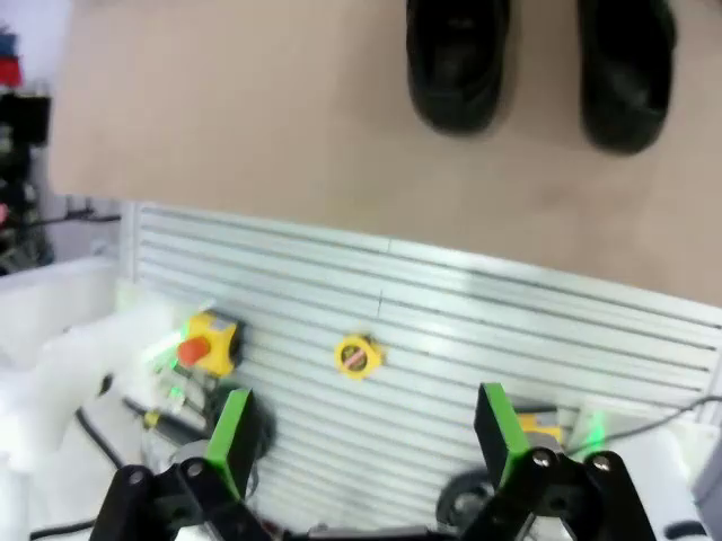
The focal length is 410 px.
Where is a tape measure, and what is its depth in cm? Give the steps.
Pixel: (359, 355)
Opposite edges: (343, 341), (372, 371)
Size in the image = sqrt((372 - 343)^2 + (371 - 341)^2) = 42 px
True size ≈ 5.7 cm
Distance from the camera = focal length * true size / size in the image = 410 * 5.7 / 42 = 55.6 cm
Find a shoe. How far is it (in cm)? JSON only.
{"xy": [455, 36], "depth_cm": 25.5}
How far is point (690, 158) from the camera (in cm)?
26.3
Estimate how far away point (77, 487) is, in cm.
142.6
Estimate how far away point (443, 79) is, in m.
0.256
